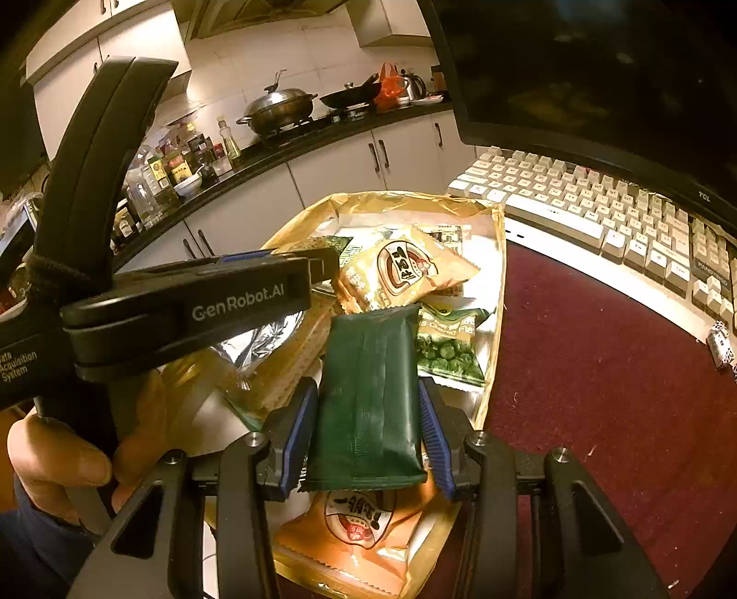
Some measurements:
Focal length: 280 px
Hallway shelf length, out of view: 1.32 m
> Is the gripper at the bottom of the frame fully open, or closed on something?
The gripper is closed on a dark green packet.
> how far the pea snack at column 449, row 350 from the dark green packet at column 371, row 396
Use centimetres.
4.5 cm
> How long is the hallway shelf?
1.32 m
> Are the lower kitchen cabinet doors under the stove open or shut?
shut
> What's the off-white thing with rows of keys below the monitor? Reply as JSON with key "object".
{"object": "keyboard"}
